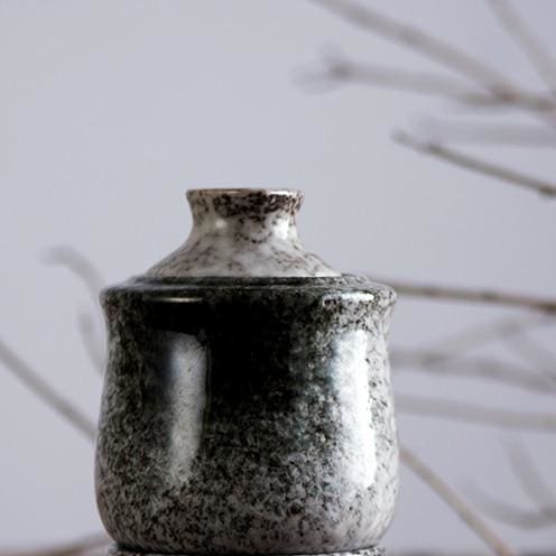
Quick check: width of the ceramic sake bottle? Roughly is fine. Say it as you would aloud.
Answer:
Nine centimetres.
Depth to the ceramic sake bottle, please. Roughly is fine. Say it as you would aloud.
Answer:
Ninety centimetres.
